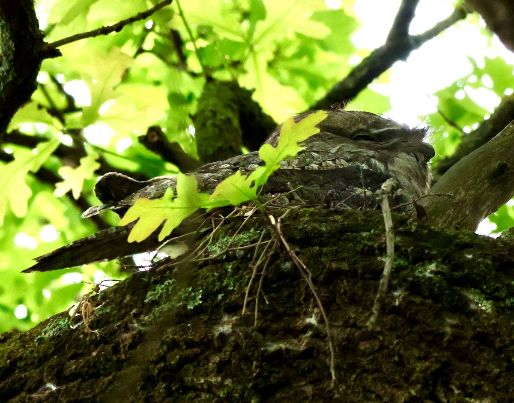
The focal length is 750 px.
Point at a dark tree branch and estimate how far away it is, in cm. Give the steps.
Location: (386, 55)
Endpoints: (311, 108), (462, 7)
Size in pixels = √((462 − 311)² + (108 − 7)²) = 182 px
True size ≈ 24.5 cm
Distance from the camera = focal length × true size ÷ size in pixels = 750 × 24.5 ÷ 182 = 101.0 cm
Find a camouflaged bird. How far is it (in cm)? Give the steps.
Location: (310, 174)
Endpoints: (23, 270), (427, 144)
Size in pixels = √((427 − 23)² + (270 − 144)²) = 423 px
True size ≈ 44.6 cm
Distance from the camera = focal length × true size ÷ size in pixels = 750 × 44.6 ÷ 423 = 79.1 cm
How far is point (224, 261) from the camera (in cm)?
58.5
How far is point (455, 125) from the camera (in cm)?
106.6
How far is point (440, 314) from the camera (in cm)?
49.9
